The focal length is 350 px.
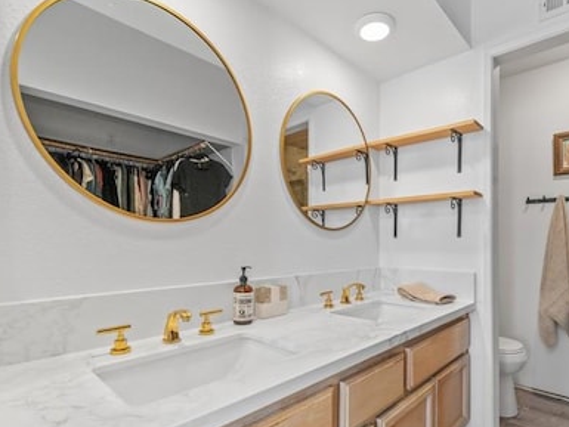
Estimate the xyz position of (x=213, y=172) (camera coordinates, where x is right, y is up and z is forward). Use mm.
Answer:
(-246, 143, 1356)

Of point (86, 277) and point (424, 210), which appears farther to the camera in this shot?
point (424, 210)

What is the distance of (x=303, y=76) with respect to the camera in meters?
1.73

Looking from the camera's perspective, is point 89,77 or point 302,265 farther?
point 302,265

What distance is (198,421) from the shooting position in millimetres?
635

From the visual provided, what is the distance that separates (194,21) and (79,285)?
97cm

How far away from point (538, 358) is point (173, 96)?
2817 mm

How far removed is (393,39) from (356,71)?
321 mm

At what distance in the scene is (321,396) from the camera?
0.87 m

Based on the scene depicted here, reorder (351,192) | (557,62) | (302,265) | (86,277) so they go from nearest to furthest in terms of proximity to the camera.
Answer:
1. (86,277)
2. (302,265)
3. (351,192)
4. (557,62)

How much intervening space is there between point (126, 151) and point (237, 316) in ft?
2.13

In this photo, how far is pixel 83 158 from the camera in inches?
43.2

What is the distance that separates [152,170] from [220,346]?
605 mm

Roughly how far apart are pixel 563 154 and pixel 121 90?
2.66 metres

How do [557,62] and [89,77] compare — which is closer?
[89,77]

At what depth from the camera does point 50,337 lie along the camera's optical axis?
38.5 inches

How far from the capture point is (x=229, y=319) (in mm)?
1316

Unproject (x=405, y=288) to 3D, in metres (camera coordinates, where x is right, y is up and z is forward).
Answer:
(0.64, -0.40, 1.75)

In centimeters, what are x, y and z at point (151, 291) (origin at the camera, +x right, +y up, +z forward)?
(-40, -25, 115)

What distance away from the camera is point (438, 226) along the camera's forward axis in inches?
72.8

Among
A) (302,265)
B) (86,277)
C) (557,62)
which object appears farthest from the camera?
(557,62)

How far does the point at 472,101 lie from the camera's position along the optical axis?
1.76m

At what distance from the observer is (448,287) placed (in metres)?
1.74
